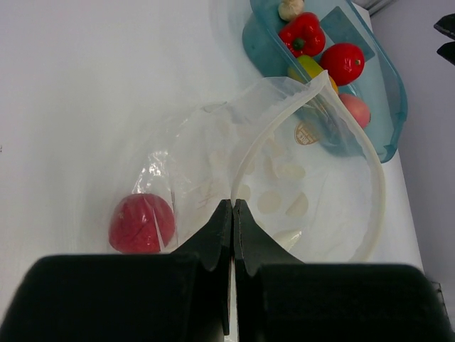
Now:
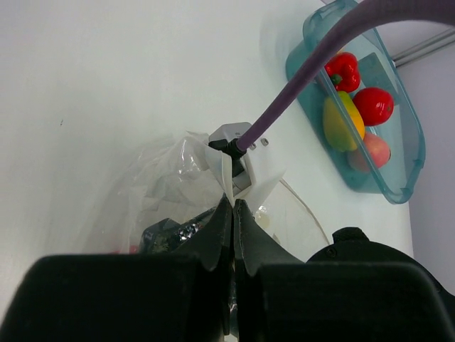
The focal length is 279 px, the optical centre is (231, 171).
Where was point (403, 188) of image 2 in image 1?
[387, 145]
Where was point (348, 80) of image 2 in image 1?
[311, 42]
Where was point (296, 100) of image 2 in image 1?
[260, 74]
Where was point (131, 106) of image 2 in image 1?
[75, 117]
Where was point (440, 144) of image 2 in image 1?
[425, 91]
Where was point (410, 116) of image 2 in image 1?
[387, 67]
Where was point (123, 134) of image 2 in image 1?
[71, 148]
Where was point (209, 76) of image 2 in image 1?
[157, 68]
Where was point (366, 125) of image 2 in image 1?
[339, 85]
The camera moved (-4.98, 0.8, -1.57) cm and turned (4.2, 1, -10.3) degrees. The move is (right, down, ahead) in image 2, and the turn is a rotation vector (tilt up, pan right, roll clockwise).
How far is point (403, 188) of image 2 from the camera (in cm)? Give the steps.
Same point in image 1: (387, 145)
Lens distortion: small
Corrected for the turn = (387, 145) rotated by (-4.2, -1, 10.3) degrees = (381, 193)
Disparity in x = 381 - 403 = -22 px
Pixels from centre = 381 - 231 = 150 px
Depth = (focal length * move right - pixels from centre * move ahead) / disparity = (279 * (-4.98) - 150 * (-1.57)) / (-22) = (-1389.42 - (-235.5)) / (-22) = -1153.92 / (-22) = 52.5 cm
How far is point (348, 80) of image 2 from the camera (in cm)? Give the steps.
Same point in image 1: (311, 42)
Lens distortion: small
Corrected for the turn = (311, 42) rotated by (-4.2, -1, 10.3) degrees = (323, 82)
Disparity in x = 323 - 348 = -25 px
Pixels from centre = 323 - 231 = 92 px
Depth = (focal length * move right - pixels from centre * move ahead) / disparity = (279 * (-4.98) - 92 * (-1.57)) / (-25) = (-1389.42 - (-144.44)) / (-25) = -1244.98 / (-25) = 49.8 cm
